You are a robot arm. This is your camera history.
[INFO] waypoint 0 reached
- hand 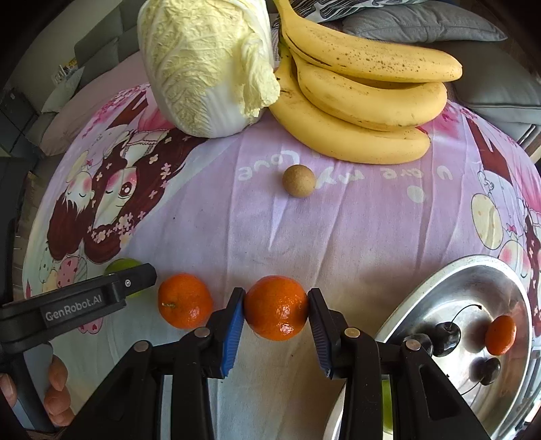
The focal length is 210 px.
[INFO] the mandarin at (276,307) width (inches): 1.3
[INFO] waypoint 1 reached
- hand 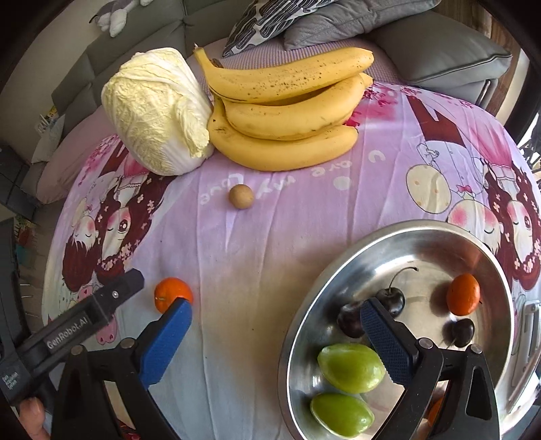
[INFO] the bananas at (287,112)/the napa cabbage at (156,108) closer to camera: napa cabbage
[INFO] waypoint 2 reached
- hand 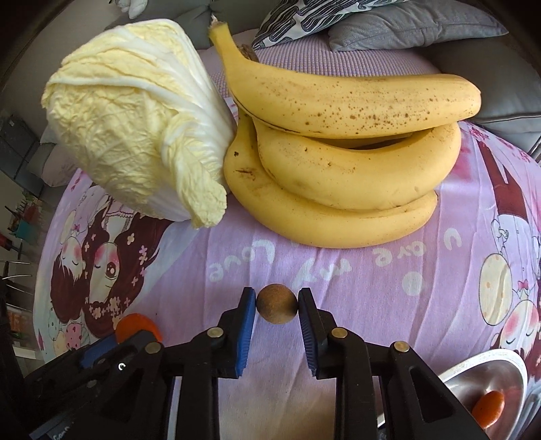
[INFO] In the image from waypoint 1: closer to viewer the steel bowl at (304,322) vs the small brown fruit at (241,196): steel bowl
